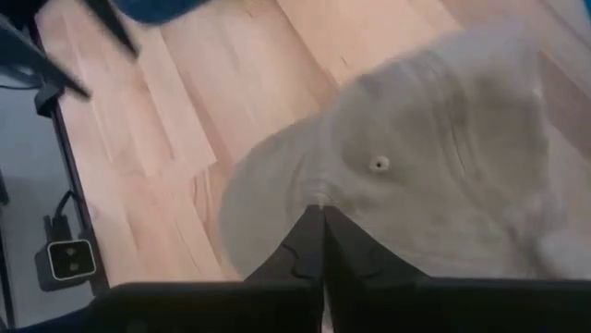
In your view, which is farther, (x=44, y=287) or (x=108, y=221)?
(x=108, y=221)

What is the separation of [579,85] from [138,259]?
16.85 inches

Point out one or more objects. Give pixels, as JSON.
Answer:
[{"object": "top button", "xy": [379, 165]}]

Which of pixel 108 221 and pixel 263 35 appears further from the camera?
pixel 108 221

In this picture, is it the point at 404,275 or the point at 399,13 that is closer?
the point at 404,275

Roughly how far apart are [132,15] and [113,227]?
10.32 inches

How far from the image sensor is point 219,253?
0.978 ft

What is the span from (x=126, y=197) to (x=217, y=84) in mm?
173

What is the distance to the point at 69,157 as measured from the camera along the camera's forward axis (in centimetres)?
40.4

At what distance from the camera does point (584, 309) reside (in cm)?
3.6

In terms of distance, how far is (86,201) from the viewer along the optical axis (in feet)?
1.245

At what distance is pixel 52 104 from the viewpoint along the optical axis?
1.410ft

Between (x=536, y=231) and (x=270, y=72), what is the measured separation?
0.254m

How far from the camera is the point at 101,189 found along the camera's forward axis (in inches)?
14.68

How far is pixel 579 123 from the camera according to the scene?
206 millimetres

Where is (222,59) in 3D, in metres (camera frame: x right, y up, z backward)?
(-0.079, 0.120, -0.329)

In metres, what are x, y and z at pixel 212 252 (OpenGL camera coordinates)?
(-0.082, -0.084, -0.302)

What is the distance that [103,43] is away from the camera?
16.16 inches
